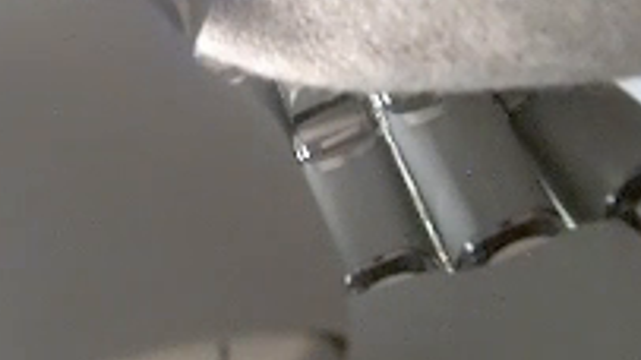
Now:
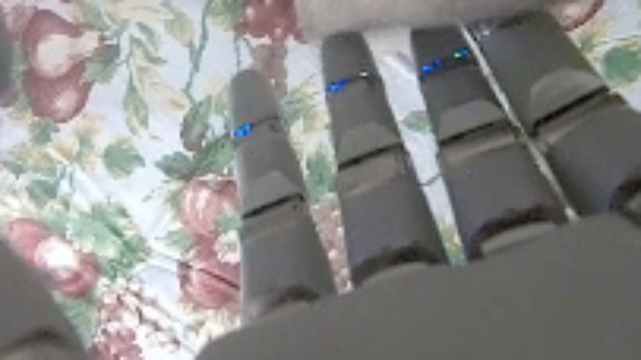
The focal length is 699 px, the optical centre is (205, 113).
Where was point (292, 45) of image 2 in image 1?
out of view
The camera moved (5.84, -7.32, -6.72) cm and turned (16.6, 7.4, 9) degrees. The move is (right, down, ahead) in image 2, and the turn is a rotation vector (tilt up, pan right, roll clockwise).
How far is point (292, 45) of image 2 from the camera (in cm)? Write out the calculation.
In image 1: out of view, so can't triangulate
Estimated depth ≈ 58.3 cm
